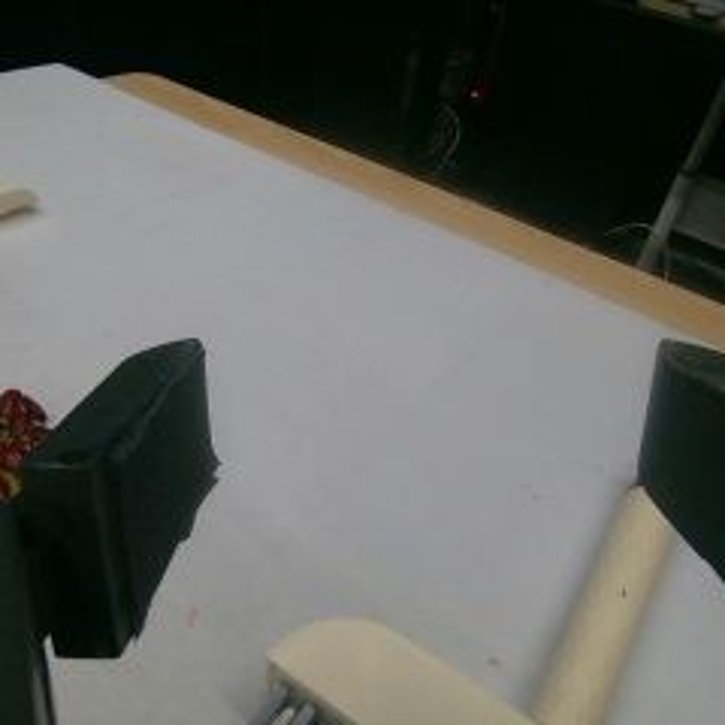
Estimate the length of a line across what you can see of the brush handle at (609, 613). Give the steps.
True span ≈ 2.1 cm
Opposite edges: (581, 601), (636, 625)
Span in pixels = √((636 - 581)² + (625 - 601)²) = 60 px
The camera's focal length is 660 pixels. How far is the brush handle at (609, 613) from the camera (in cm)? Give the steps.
Depth = focal length · true span / span in pixels = 660 · 2.1 / 60 = 23.1 cm
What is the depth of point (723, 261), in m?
1.61
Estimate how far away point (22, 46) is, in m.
0.99
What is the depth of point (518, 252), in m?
0.49
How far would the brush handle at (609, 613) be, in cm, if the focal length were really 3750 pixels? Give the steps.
Depth = focal length · true span / span in pixels = 3750 · 2.1 / 60 = 131.2 cm
